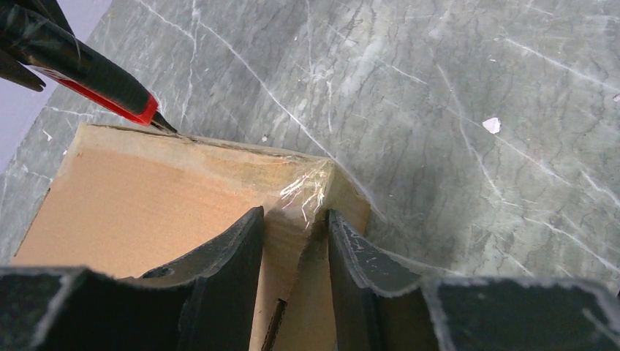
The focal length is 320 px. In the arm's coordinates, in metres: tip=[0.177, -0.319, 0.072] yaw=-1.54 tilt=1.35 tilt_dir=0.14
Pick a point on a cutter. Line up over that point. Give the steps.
Cutter: pixel (80, 69)
Going straight down, the gripper lands at: (296, 214)
Offset right in the picture ~ -0.065 m
Offset up in the picture ~ 0.052 m
Picture right, in the arm's axes = (cos(yaw), sin(yaw)) = (cos(-1.54), sin(-1.54)) = (0.031, -1.000)
Picture up, in the arm's axes = (-sin(yaw), cos(yaw)) = (1.000, 0.031)
Move = offset right * picture right + offset up * picture up = -0.065 * (0.031, -1.000) + 0.052 * (1.000, 0.031) = (0.050, 0.067) m
Goal = tip + move = (0.177, -0.319) + (0.050, 0.067) = (0.227, -0.252) m
Length of the move = sqrt(0.050**2 + 0.067**2) = 0.084 m
Lined up to begin with (within 0.02 m)? 0.084 >= 0.02, so no
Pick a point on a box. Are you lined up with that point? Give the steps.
Box: pixel (146, 197)
Going straight down, the gripper lands at: (296, 214)
Offset right in the picture ~ -0.106 m
Offset up in the picture ~ 0.025 m
Picture right, in the arm's axes = (cos(yaw), sin(yaw)) = (cos(-1.54), sin(-1.54)) = (0.031, -1.000)
Picture up, in the arm's axes = (-sin(yaw), cos(yaw)) = (1.000, 0.031)
Move = offset right * picture right + offset up * picture up = -0.106 * (0.031, -1.000) + 0.025 * (1.000, 0.031) = (0.022, 0.107) m
Goal = tip + move = (0.177, -0.319) + (0.022, 0.107) = (0.199, -0.212) m
Length of the move = sqrt(0.022**2 + 0.107**2) = 0.109 m
Lined up (within 0.02 m)? 0.109 >= 0.02, so no
